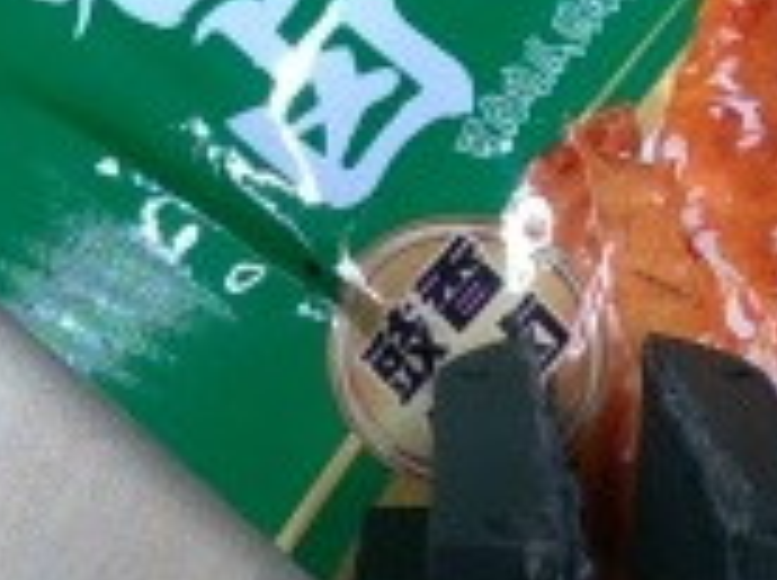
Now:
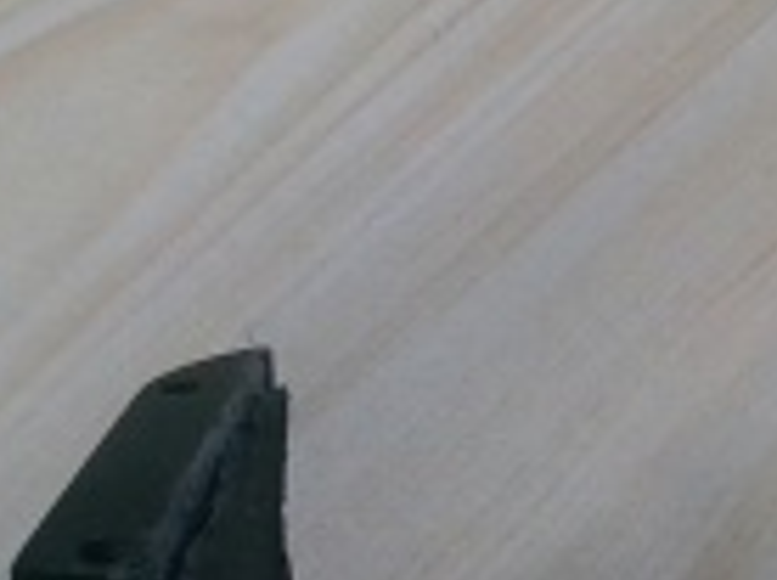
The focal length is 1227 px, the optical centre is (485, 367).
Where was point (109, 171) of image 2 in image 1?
out of view
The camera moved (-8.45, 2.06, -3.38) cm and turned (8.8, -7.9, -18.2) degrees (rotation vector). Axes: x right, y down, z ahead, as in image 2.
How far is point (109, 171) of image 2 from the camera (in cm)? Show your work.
In image 1: out of view, so can't triangulate
Depth by eye ≈ 16.5 cm
